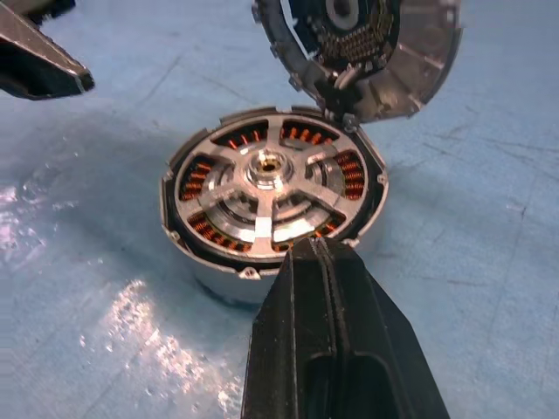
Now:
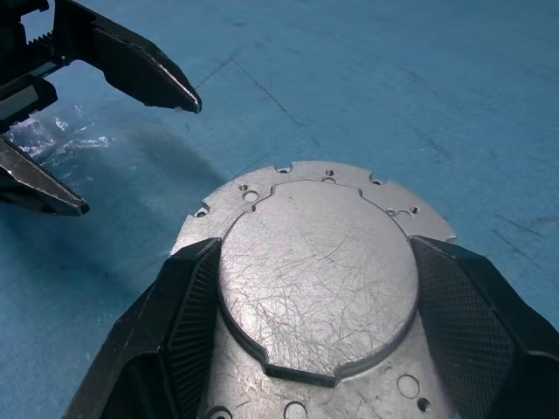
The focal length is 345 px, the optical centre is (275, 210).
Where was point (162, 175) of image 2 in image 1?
[144, 164]
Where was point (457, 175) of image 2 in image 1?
hidden
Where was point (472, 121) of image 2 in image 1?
hidden
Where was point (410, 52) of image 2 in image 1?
hidden
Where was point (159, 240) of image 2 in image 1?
[157, 212]
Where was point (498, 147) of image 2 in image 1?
hidden
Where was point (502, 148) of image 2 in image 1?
hidden
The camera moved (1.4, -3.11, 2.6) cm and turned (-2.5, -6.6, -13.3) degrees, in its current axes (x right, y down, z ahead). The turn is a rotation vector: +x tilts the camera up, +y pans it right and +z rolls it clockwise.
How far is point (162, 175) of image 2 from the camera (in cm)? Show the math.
Same point in image 1: (144, 164)
Lens distortion: small
Corrected for the turn = (144, 164) rotated by (2.5, 6.6, 13.3) degrees = (202, 127)
Shift in y = 127 - 175 = -48 px
Pixels from centre = 127 - 210 = -83 px
Depth = (focal length · move down - pixels from centre · move ahead) / shift = (345 · (-3.11) - (-83) · 2.6) / (-48) = (-1072.95 - (-215.8)) / (-48) = -857.15 / (-48) = 17.9 cm
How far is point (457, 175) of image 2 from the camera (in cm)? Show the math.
Same point in image 1: hidden, so can't triangulate
Estimated depth ≈ 16.8 cm
